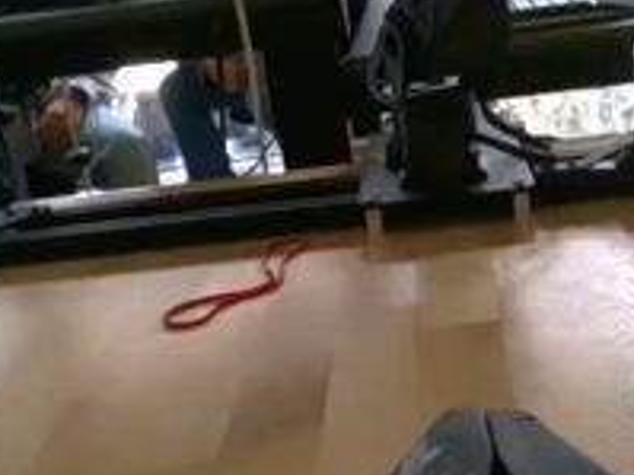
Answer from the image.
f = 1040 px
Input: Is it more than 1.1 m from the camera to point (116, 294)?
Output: no
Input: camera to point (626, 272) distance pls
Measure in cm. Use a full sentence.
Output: Point (626, 272) is at a depth of 61.1 cm.
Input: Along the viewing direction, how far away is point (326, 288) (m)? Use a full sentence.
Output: The z-distance from the camera to point (326, 288) is 0.660 m.
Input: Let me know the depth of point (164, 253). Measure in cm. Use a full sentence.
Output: Relative to the camera, point (164, 253) sits at a depth of 77.8 cm.
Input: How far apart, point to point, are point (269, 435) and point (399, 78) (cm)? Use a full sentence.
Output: As the crow flies, point (269, 435) to point (399, 78) is 32.8 cm.
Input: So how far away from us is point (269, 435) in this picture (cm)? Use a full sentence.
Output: The z-distance from the camera to point (269, 435) is 49.3 cm.
